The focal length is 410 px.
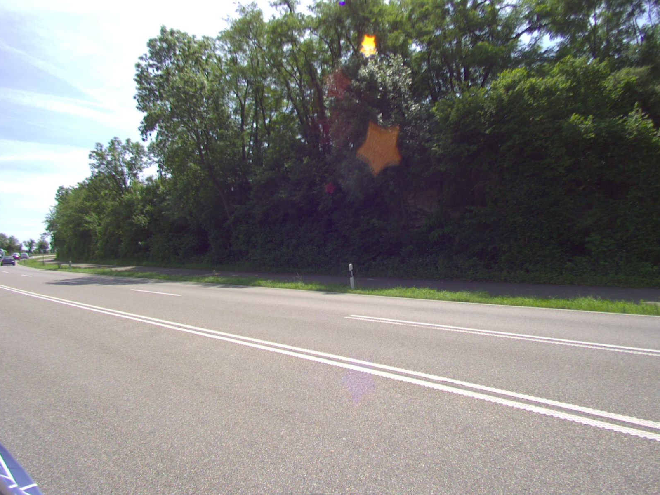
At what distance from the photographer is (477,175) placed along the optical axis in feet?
75.6

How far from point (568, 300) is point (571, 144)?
25.4 feet

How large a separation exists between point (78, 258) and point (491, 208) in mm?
72335

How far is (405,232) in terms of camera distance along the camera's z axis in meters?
25.6

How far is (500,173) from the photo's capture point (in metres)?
18.9

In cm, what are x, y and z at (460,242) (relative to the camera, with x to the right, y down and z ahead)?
(701, -28, 2235)

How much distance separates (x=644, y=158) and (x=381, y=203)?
13.7 m

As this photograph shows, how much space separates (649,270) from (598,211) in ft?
9.38

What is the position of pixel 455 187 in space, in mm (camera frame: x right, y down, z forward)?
(7293, -3405, 24113)

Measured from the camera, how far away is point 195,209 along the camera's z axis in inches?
1426

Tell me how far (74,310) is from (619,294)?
54.6ft

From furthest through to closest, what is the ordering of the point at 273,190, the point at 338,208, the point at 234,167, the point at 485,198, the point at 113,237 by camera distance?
1. the point at 113,237
2. the point at 234,167
3. the point at 273,190
4. the point at 338,208
5. the point at 485,198

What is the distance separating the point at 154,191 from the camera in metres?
51.8

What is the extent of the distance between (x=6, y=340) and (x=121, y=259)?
48631 mm

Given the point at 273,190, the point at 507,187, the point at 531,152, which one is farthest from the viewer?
the point at 273,190

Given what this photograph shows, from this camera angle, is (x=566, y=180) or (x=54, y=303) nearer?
(x=54, y=303)

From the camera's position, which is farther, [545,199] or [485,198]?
[485,198]

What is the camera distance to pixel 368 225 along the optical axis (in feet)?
80.1

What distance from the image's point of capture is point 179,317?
32.4ft

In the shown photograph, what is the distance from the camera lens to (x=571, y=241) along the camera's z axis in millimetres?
17945

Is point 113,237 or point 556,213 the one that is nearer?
point 556,213

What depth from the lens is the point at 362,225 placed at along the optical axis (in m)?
24.2

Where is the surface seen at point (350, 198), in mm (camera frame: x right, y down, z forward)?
(1098, -2567, 21976)
